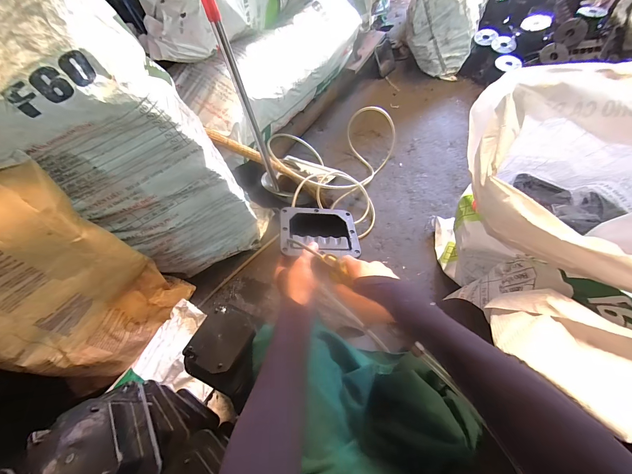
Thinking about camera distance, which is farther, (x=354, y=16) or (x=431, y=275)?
(x=354, y=16)

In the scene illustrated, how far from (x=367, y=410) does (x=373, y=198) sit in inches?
37.03

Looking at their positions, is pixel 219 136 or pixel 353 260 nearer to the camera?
pixel 353 260

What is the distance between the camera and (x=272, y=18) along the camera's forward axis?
106.3 centimetres

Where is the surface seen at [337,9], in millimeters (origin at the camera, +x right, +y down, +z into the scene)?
(96, -1030, 1272)

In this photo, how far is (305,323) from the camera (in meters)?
0.414

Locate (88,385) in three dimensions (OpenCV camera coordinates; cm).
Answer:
(-70.1, 45.7, 86.7)

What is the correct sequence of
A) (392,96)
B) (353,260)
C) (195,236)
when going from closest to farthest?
(353,260) < (195,236) < (392,96)

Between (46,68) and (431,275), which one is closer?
(46,68)

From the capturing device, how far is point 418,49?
1664mm

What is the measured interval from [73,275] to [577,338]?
90.8 centimetres

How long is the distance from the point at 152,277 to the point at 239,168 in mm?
501

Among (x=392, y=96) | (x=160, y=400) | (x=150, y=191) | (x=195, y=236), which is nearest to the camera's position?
(x=160, y=400)

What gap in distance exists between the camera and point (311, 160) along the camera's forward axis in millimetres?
1313

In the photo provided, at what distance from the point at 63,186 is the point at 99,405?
1.528ft

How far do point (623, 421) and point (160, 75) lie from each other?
39.46 inches

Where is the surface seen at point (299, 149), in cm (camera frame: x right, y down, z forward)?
(-7.9, -42.1, 134.8)

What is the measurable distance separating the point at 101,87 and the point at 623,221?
36.81 inches

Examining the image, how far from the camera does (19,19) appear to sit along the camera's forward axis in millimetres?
436

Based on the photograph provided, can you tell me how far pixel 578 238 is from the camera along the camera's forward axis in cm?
37.7

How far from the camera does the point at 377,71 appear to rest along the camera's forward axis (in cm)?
161.3

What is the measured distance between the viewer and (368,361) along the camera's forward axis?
1.570 ft

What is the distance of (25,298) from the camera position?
57.3 centimetres
